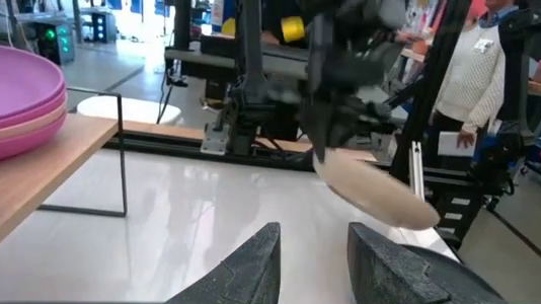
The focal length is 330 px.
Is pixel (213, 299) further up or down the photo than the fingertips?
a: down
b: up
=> a
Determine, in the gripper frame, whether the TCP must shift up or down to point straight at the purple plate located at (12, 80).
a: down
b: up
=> b
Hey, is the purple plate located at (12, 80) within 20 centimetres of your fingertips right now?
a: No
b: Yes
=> a
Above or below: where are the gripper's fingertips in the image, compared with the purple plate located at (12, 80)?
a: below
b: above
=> a
